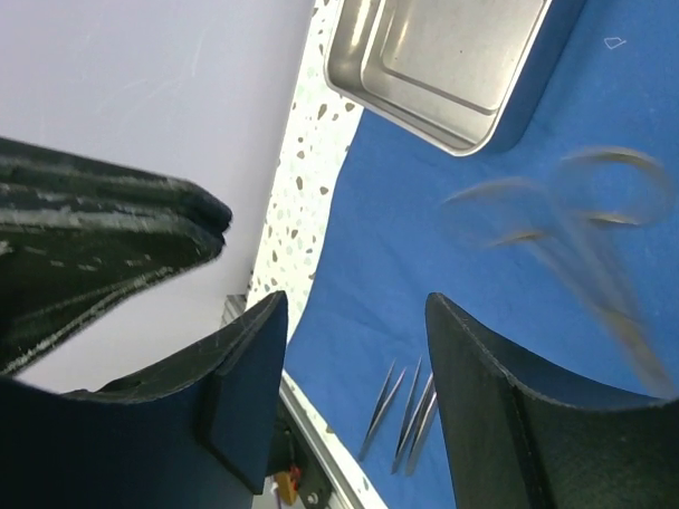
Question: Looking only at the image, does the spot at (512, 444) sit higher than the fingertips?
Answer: no

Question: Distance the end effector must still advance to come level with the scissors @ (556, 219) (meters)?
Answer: 0.131 m

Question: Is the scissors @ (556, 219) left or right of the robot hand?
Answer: right

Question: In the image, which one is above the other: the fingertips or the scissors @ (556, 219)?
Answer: the scissors @ (556, 219)

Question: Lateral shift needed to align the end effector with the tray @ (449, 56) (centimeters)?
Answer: right 8.0 cm

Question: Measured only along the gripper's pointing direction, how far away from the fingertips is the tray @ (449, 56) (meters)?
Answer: 0.296 m

